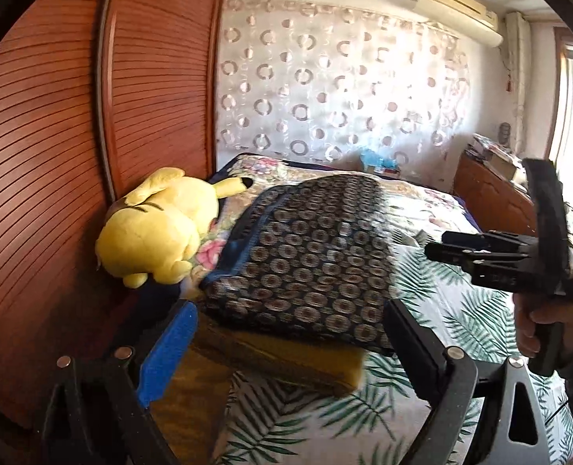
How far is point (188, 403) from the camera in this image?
1.072 feet

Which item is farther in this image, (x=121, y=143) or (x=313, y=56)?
(x=313, y=56)

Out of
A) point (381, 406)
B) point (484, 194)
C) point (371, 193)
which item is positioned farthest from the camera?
point (484, 194)

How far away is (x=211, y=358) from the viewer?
18.9cm

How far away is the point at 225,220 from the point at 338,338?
2.241ft

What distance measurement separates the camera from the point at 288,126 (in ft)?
6.26

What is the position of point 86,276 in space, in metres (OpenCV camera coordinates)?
(-0.518, 0.110, 0.464)

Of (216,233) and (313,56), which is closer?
(216,233)

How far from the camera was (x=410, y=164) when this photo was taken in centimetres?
192.4

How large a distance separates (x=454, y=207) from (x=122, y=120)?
1.64 meters

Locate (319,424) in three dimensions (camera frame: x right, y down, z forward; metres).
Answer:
(0.028, 0.165, 0.160)

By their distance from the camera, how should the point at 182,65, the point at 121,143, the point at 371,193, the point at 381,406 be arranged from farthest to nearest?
the point at 182,65 > the point at 121,143 > the point at 371,193 > the point at 381,406

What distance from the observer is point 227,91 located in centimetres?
178.0

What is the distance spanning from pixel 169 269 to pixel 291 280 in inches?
14.82

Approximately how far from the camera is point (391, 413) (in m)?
0.17

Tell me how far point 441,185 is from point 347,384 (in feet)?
7.83

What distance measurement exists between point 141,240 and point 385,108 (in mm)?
1998

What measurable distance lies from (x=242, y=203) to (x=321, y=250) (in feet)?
2.37

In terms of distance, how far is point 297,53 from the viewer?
5.097 feet

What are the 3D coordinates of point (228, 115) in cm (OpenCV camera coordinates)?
(-50.1, -101.7, 189.8)

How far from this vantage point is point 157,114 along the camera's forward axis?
65.1 centimetres

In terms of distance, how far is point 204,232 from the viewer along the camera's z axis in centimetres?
61.0

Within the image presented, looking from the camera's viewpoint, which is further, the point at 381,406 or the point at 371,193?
the point at 371,193
